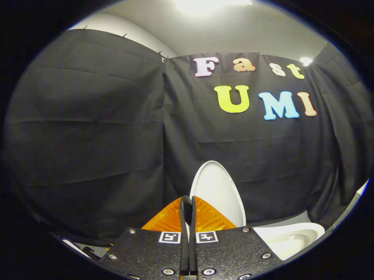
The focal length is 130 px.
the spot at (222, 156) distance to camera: 37.4 inches
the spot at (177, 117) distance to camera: 41.6 inches
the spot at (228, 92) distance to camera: 41.5 inches
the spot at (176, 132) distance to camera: 40.4 inches
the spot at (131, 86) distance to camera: 32.1 inches
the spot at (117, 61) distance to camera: 27.6 inches
